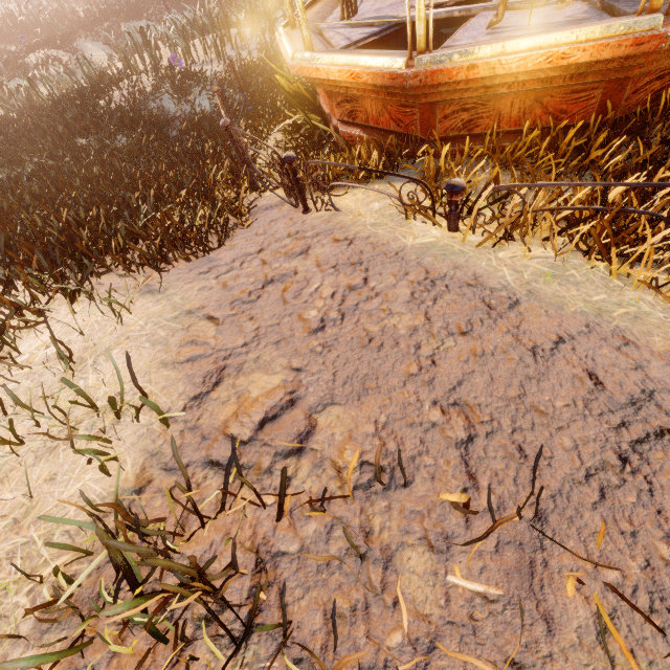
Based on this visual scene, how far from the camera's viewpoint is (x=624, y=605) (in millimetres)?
1152

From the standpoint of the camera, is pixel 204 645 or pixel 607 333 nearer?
pixel 204 645

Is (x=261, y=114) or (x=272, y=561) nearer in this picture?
(x=272, y=561)

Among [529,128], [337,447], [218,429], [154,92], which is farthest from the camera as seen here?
[154,92]

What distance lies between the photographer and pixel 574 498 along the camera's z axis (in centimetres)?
137

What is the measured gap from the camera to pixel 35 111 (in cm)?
906

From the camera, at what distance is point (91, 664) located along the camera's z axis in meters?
1.15

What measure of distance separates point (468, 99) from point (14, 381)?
4.99 metres

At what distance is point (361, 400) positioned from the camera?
1856 mm

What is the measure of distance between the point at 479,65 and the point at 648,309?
2.67m

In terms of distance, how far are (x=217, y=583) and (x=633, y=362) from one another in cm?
227

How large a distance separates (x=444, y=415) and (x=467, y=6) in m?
5.55

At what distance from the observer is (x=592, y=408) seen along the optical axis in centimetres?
159

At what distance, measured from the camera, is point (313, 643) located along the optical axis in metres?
1.21

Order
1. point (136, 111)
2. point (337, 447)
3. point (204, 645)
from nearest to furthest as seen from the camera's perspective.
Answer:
point (204, 645), point (337, 447), point (136, 111)

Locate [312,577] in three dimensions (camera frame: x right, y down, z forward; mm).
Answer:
(-90, 973, 1345)

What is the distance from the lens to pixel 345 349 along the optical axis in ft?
7.02

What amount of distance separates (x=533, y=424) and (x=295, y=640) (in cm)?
134

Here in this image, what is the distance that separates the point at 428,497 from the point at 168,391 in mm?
1665

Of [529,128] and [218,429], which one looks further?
[529,128]

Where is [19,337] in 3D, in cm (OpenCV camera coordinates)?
(-244, 2, 259)

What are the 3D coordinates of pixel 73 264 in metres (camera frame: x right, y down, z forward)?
(-2.28, -0.62, 2.93)

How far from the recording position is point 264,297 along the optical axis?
9.13ft
